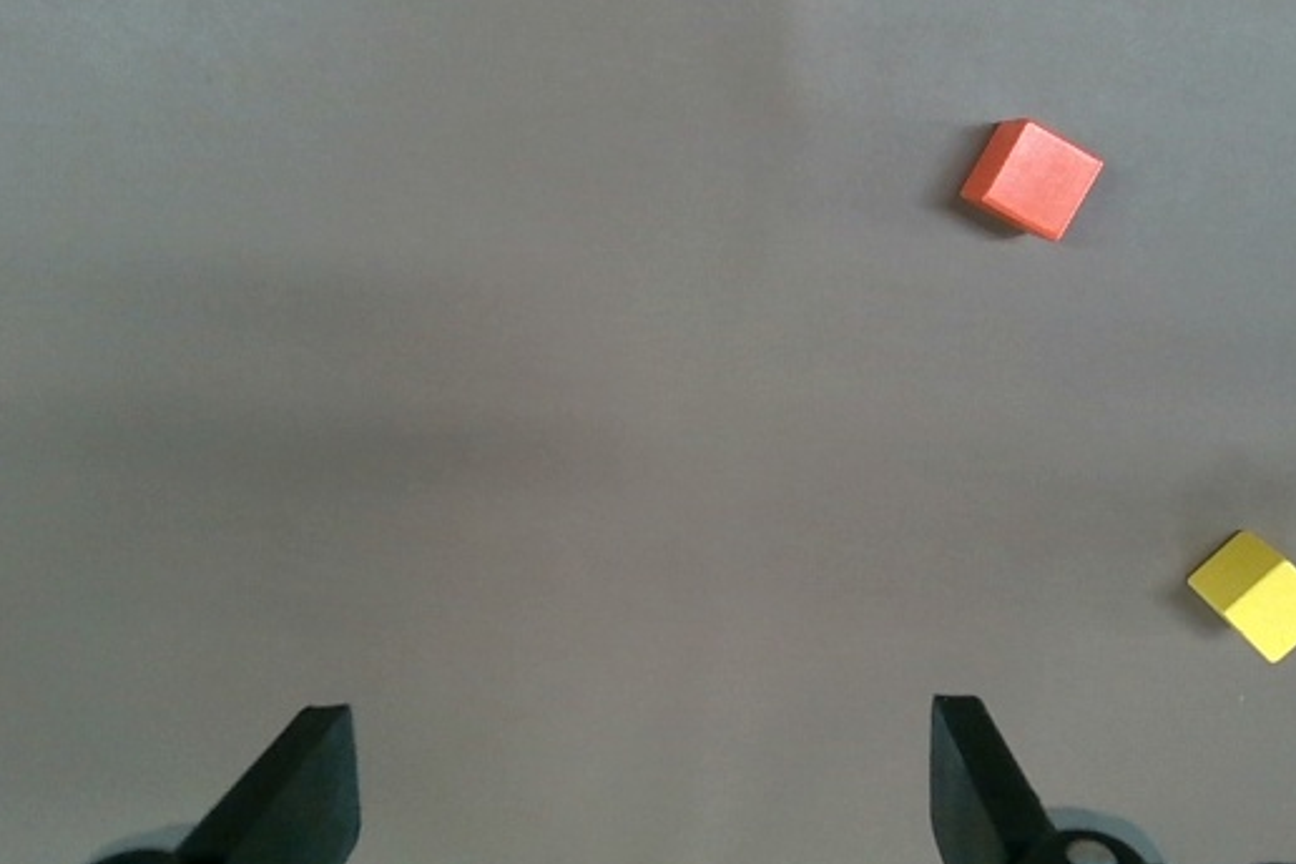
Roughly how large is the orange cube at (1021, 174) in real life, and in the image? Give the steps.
Real span ≈ 6.3 cm
Edges: (981, 152), (1082, 208)
Apparent span = sqrt((1082 - 981)^2 + (208 - 152)^2) = 115 px
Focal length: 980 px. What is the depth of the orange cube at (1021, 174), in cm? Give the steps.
Distance from the camera = focal length * real span / apparent span = 980 * 6.3 / 115 = 53.7 cm
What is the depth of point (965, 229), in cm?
56.8
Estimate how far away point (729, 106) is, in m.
0.550
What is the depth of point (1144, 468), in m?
0.601
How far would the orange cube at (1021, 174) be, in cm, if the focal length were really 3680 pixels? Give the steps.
Distance from the camera = focal length * real span / apparent span = 3680 * 6.3 / 115 = 201.6 cm
